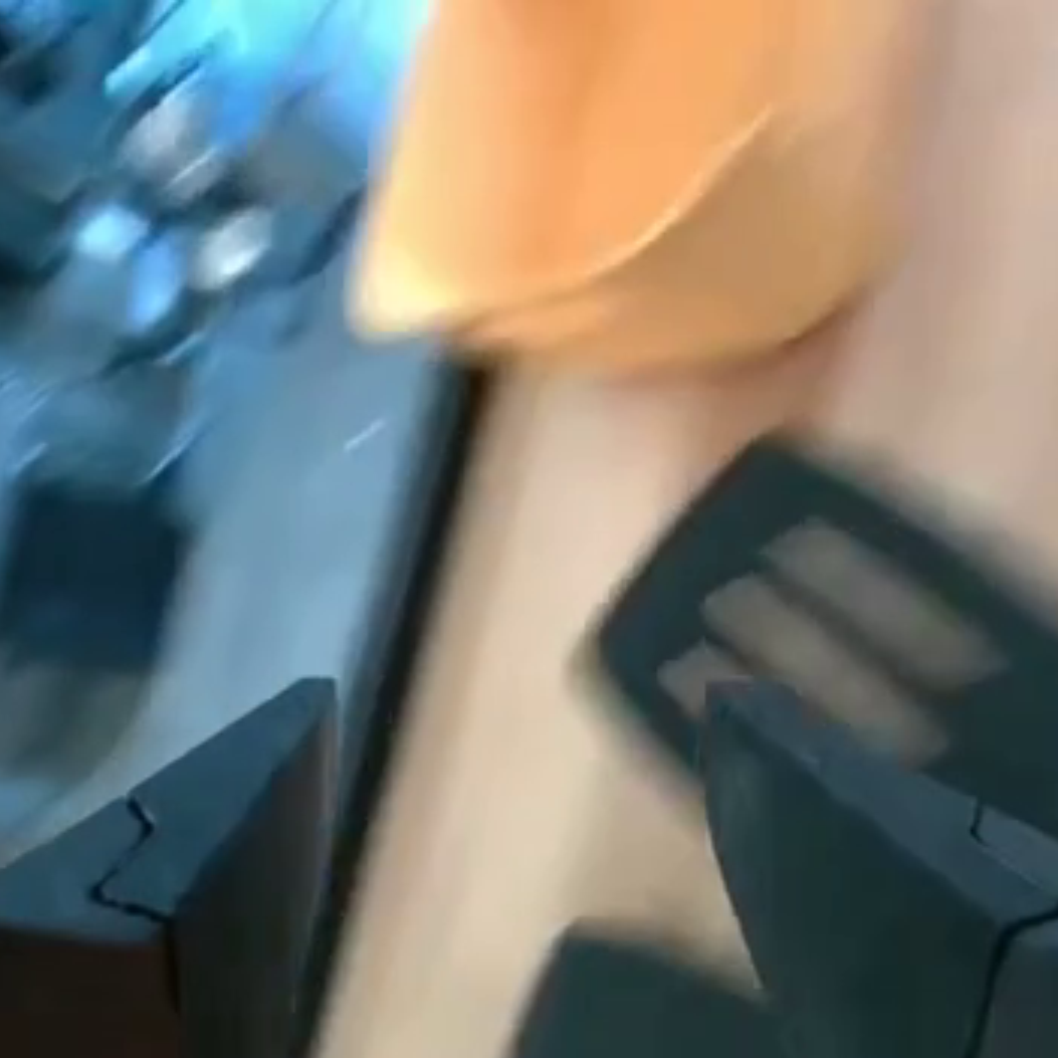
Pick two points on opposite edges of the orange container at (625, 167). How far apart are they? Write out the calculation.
True size ≈ 16.5 cm
Edges: (375, 188), (896, 188)
Size in pixels = 896 − 375 = 521 px
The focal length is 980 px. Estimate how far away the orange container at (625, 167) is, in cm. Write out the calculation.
Depth = focal length × true size / size in pixels = 980 × 16.5 / 521 = 31.0 cm
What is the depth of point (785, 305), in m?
0.248
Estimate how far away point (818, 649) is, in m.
0.210
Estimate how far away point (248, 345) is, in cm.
271.6
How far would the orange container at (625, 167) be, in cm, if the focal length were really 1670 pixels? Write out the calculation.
Depth = focal length × true size / size in pixels = 1670 × 16.5 / 521 = 52.9 cm
